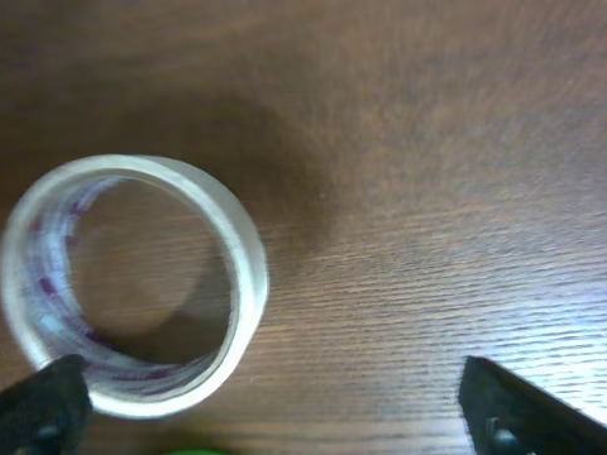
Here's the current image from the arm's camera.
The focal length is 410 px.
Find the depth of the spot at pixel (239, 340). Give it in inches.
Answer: around 5.4 inches
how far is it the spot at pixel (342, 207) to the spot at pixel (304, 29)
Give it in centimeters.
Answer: around 6.4 centimeters
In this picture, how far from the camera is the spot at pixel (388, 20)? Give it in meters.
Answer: around 0.140 meters
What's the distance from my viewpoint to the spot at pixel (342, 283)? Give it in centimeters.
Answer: around 15.5 centimeters
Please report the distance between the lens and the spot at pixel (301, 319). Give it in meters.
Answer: around 0.159 meters
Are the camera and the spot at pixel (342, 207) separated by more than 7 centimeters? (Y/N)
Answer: Y
